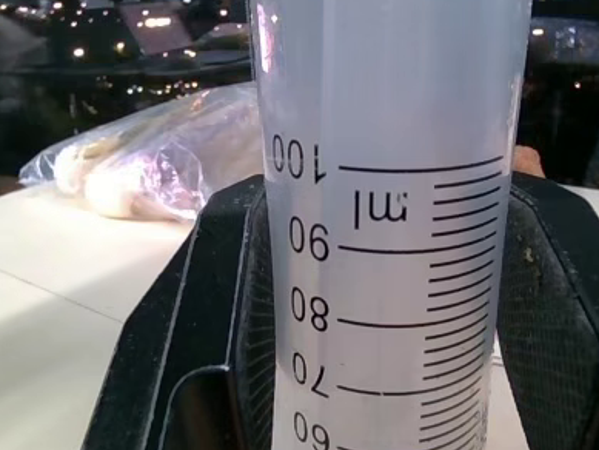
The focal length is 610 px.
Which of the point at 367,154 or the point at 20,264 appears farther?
the point at 20,264

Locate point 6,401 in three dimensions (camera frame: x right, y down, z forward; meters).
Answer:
(-0.165, 0.099, 0.345)

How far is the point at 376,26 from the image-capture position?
0.219 feet

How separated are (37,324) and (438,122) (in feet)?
1.358

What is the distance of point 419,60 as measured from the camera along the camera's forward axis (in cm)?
6.7

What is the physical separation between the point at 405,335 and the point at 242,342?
2.4 centimetres

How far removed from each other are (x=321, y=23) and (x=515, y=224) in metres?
0.037

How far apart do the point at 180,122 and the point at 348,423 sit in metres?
0.498

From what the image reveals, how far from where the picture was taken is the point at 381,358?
79mm

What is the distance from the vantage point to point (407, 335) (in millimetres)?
77

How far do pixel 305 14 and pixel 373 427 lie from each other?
0.055m

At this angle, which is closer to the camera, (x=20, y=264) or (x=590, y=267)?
(x=590, y=267)

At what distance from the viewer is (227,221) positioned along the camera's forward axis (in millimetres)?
79

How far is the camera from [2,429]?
12.78 inches

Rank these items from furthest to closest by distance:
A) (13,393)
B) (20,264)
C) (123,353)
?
1. (20,264)
2. (13,393)
3. (123,353)

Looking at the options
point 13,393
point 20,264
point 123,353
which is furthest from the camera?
point 20,264

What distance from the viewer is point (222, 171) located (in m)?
0.509

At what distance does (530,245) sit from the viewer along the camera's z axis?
75mm

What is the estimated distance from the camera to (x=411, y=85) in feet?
0.222

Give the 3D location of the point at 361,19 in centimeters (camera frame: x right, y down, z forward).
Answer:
(0.7, -2.3, 6.7)

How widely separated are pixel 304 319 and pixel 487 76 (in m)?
0.038

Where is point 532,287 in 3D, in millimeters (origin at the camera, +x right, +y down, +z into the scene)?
(28, 8, 74)

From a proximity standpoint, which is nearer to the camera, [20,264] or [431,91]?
[431,91]
